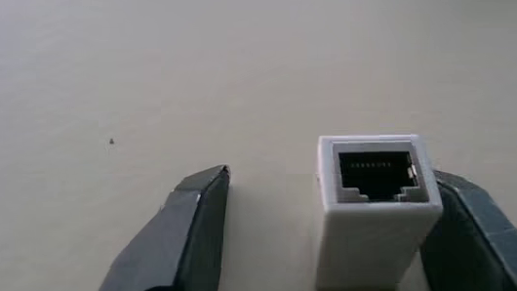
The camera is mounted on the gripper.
Prompt: Tell me the width of the white coupler in the real world. In cm, please. Number only.
Response: 2.2

